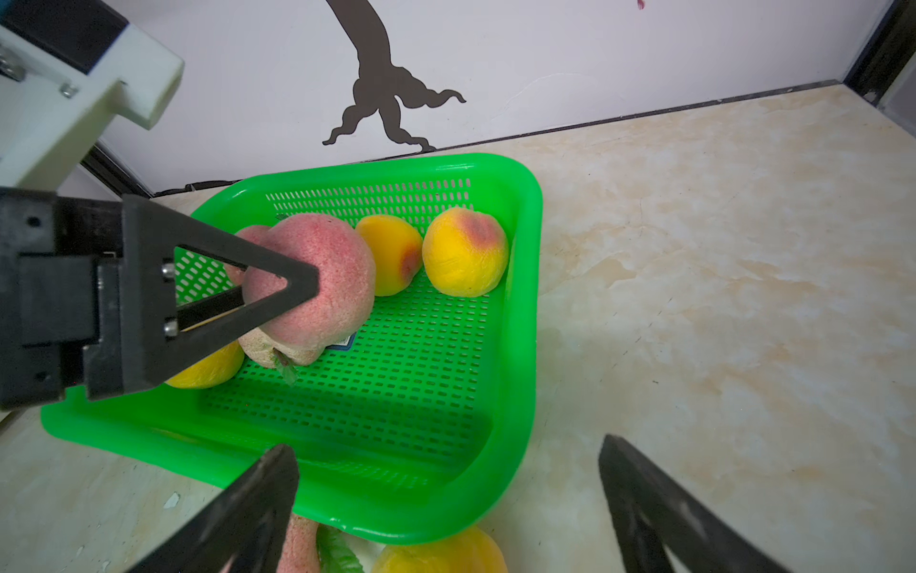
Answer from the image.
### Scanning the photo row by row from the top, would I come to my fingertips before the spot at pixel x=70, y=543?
Yes.

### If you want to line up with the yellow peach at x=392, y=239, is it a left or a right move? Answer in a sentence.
Relative to the end effector, the yellow peach at x=392, y=239 falls on the left.

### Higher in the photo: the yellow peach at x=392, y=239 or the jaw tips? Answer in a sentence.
The yellow peach at x=392, y=239 is higher in the photo.

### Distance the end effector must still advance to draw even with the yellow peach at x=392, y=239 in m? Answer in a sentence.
Ignoring sideways offset, the yellow peach at x=392, y=239 is ahead of the fingertips along the gripper's axis by 0.224 metres.

